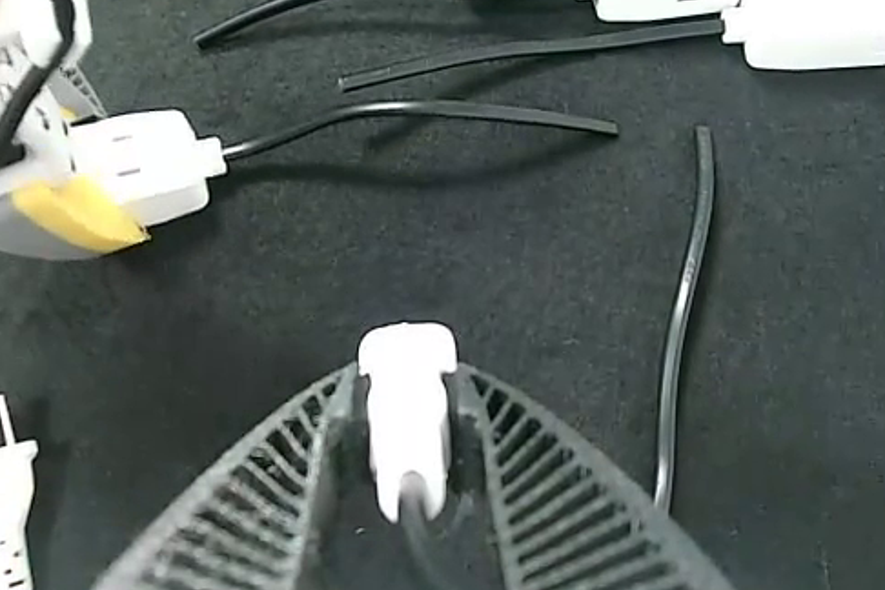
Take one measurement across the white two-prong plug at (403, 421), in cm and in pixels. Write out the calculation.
Actual span: about 1.2 cm
Edge pixels: (368, 425), (448, 417)
Apparent span = sqrt((448 - 368)^2 + (425 - 417)^2) = 80 px
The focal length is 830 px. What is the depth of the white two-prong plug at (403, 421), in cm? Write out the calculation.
Depth = focal length * actual span / apparent span = 830 * 1.2 / 80 = 12.4 cm
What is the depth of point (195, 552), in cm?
9.1
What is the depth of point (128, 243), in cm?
23.1
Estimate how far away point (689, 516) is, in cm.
22.1
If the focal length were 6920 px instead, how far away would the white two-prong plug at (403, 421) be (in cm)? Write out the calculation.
Depth = focal length * actual span / apparent span = 6920 * 1.2 / 80 = 103.8 cm
